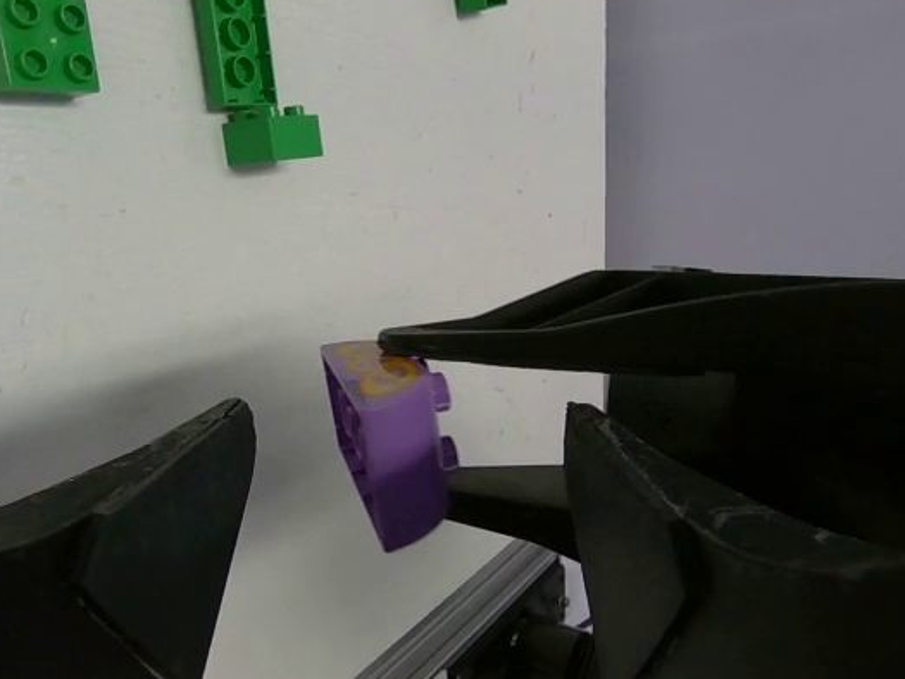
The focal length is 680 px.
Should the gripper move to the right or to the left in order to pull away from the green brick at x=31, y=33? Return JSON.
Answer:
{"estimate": "right"}
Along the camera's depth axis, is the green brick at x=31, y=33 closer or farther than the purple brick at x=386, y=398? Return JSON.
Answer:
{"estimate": "farther"}
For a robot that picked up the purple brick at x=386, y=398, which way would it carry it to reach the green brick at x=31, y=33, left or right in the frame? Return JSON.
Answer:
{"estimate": "left"}
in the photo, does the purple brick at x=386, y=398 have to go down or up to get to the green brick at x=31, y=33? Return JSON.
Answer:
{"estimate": "up"}
